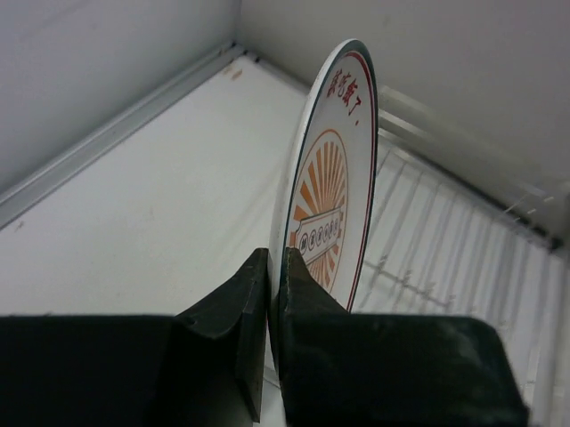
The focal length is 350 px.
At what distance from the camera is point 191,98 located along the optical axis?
555 mm

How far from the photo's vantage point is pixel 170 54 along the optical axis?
22.51 inches

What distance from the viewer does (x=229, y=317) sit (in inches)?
3.06

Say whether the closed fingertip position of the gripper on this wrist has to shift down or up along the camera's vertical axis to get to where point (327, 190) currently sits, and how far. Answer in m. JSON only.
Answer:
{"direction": "up", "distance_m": 0.032}

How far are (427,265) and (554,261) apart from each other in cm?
21.2

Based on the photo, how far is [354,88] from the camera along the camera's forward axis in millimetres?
188

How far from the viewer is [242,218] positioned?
0.470m

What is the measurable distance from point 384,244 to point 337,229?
27.5 cm

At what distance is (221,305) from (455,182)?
563mm

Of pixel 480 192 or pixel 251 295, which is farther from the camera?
pixel 480 192

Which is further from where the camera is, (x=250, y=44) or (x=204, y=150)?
(x=250, y=44)

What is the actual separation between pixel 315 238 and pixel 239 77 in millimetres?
475

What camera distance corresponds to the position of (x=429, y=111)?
56.4cm

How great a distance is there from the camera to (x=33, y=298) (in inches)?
15.11

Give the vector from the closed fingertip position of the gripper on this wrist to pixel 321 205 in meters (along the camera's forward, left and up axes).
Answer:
(0.051, -0.026, 0.023)

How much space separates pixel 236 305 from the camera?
8.6 centimetres

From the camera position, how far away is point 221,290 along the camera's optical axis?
98mm

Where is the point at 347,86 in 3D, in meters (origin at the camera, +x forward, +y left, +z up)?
(0.181, -0.031, 0.068)

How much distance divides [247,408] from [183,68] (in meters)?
0.633

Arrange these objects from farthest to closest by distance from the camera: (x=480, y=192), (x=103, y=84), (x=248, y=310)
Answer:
(x=480, y=192) → (x=103, y=84) → (x=248, y=310)

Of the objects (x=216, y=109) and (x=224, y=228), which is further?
(x=216, y=109)

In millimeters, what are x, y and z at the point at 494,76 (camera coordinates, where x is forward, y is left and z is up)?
(471, -284, 195)

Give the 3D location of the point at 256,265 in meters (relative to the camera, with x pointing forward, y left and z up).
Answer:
(0.120, 0.010, -0.016)

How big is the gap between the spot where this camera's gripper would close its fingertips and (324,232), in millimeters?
69

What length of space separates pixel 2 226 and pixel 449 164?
2.179 ft

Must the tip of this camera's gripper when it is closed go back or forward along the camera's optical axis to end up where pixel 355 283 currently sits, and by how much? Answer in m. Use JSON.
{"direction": "forward", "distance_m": 0.126}

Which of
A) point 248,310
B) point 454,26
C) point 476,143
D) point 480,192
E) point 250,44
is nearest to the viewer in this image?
point 248,310
